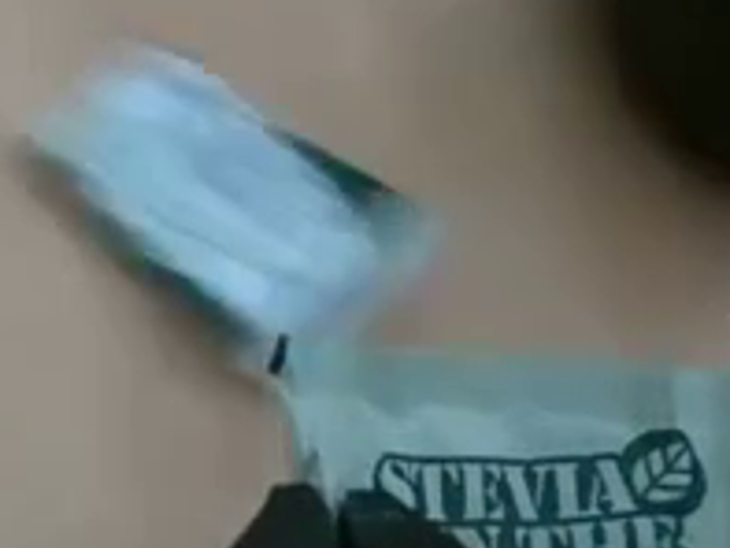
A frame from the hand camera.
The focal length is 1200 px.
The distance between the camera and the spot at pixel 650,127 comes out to 25.1 cm.
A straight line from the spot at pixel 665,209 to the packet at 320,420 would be 10.1 cm long.
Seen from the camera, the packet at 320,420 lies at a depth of 17.3 cm.
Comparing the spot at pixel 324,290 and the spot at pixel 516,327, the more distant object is the spot at pixel 516,327.
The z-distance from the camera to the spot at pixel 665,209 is 24.4 cm.
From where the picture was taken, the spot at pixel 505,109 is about 23.0 cm away.
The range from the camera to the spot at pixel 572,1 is 25.8 cm.
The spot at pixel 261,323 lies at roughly 16.5 cm from the camera.
